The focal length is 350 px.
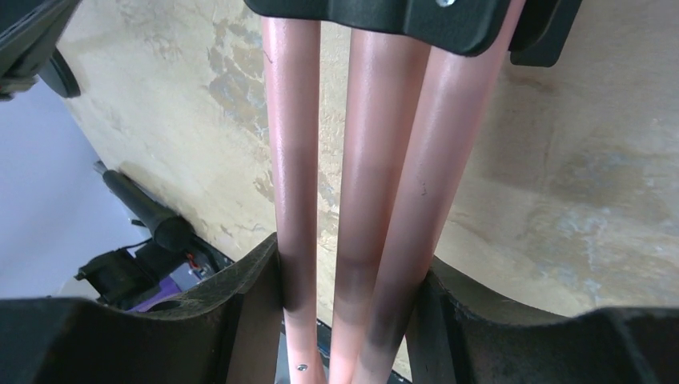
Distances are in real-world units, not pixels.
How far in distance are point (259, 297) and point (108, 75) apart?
39.2cm

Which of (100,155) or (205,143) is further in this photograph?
(100,155)

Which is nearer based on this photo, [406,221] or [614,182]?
[406,221]

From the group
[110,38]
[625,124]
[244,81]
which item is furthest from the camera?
[110,38]

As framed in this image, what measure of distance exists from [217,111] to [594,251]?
0.252 m

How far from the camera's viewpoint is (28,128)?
597 mm

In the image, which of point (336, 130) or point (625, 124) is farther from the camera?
point (336, 130)

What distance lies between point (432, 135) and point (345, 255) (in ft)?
0.164

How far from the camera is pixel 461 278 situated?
0.303ft

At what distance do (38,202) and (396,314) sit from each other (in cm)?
80.4

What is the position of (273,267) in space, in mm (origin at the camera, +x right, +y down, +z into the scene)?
(-22, 22, 107)

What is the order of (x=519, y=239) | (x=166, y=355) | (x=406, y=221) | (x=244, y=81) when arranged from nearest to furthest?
(x=166, y=355) < (x=406, y=221) < (x=519, y=239) < (x=244, y=81)

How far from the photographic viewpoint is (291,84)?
0.077 m

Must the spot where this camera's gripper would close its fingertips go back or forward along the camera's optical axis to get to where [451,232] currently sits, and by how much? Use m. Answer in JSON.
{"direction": "forward", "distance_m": 0.037}

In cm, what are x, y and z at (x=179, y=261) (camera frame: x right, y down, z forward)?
(-27.0, 10.5, 56.1)

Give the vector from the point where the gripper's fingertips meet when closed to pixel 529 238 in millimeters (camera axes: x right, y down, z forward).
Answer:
(85, -7, 8)

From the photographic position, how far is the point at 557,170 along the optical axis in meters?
0.130

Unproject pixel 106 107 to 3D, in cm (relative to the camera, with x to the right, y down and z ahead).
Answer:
(-30.6, -11.4, 43.9)

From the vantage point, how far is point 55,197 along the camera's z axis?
0.664m

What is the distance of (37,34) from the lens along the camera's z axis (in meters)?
0.171

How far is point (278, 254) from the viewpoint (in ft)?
0.371

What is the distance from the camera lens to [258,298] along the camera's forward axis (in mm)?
89

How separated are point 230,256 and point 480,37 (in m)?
0.472

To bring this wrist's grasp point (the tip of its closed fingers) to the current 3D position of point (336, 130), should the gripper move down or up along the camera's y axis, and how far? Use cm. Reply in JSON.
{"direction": "up", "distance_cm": 6.3}

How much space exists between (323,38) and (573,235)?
0.458 feet

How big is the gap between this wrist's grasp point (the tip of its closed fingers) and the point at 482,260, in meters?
0.082

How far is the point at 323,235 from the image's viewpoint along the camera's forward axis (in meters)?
0.275
